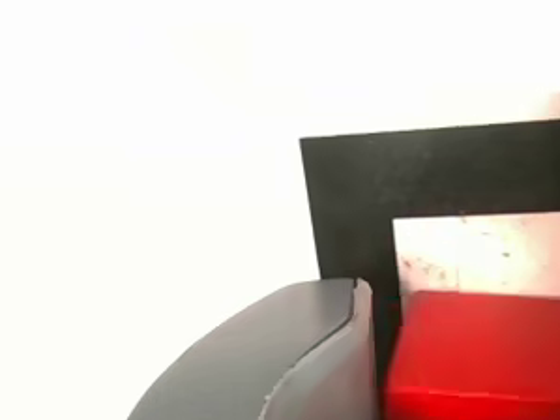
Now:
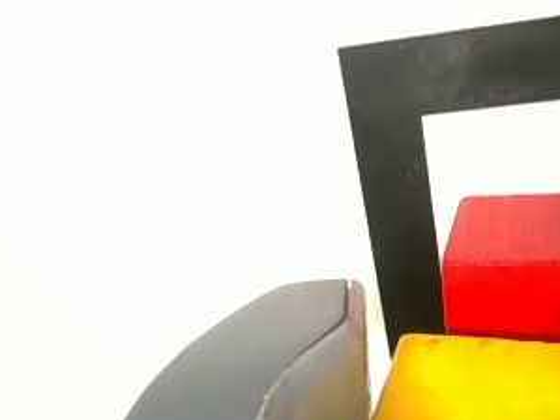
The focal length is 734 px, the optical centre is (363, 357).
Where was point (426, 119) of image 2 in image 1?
[398, 222]
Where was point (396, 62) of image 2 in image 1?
[365, 159]
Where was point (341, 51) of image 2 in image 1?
[303, 142]
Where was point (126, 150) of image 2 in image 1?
[54, 234]
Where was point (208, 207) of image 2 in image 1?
[147, 301]
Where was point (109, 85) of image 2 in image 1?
[34, 162]
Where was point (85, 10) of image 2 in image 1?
[6, 77]
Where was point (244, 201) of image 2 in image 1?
[188, 298]
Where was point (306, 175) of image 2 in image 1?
[259, 274]
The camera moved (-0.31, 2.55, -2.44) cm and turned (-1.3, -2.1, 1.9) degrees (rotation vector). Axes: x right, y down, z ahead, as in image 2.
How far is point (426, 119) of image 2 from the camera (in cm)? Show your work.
Same point in image 1: (398, 222)
Lens distortion: small
Without the rotation = (398, 222) rotated by (1.3, 2.1, -1.9) degrees = (420, 203)
Shift in y = 203 - 119 = 84 px
Pixels from centre = 203 - 357 = -154 px
Depth = (focal length × move down - pixels from centre × move ahead) / shift = (734 × 2.55 - (-154) × (-2.44)) / 84 = (1871.7 - 375.76) / 84 = 1495.94 / 84 = 17.8 cm
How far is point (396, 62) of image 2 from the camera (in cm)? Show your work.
Same point in image 1: (365, 159)
Lens distortion: small
Without the rotation = (365, 159) rotated by (1.3, 2.1, -1.9) degrees = (385, 140)
Shift in y = 140 - 62 = 78 px
Pixels from centre = 140 - 357 = -217 px
Depth = (focal length × move down - pixels from centre × move ahead) / shift = (734 × 2.55 - (-217) × (-2.44)) / 78 = (1871.7 - 529.48) / 78 = 1342.22 / 78 = 17.2 cm
